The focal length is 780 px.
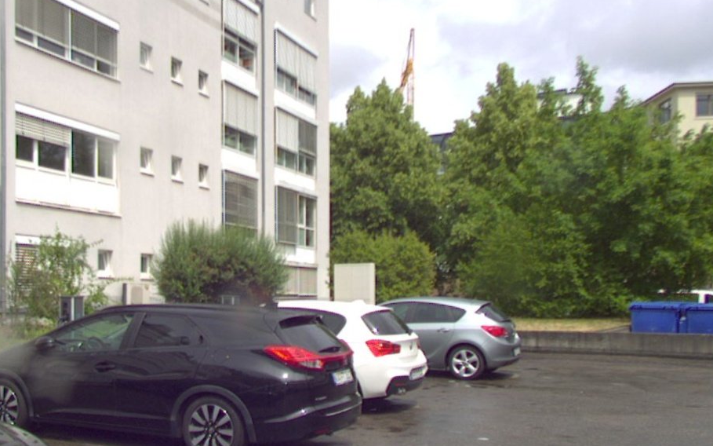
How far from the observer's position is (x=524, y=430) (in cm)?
939

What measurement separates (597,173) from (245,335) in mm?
22414

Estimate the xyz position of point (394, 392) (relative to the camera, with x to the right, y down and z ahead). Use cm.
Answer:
(47, 211, 1021)

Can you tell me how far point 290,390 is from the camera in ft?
22.7

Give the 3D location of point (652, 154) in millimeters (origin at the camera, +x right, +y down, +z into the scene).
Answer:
(8951, -1968, 27006)

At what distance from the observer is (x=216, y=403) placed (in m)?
6.94

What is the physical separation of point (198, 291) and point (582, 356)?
29.6 feet

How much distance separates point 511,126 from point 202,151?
911 inches

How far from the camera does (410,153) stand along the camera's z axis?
1771 inches

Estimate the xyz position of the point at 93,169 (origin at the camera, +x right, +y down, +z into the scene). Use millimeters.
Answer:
(-7086, -1467, 20579)

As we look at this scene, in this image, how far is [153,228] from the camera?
22.9m

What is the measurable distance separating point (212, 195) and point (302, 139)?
348 inches

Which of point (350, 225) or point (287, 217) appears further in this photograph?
point (350, 225)

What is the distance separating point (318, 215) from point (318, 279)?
2.79 metres

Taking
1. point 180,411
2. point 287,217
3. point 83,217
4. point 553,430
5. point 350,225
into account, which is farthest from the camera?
point 350,225

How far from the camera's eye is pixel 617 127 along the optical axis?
1199 inches

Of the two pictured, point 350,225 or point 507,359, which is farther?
point 350,225

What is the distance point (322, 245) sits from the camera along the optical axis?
118 feet

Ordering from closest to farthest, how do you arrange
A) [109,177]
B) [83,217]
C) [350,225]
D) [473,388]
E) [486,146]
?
[473,388]
[83,217]
[109,177]
[350,225]
[486,146]

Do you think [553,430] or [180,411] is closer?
[180,411]

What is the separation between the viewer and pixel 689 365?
1801 cm

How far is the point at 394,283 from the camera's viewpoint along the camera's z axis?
97.8 feet

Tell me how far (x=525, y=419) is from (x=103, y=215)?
14.0 metres
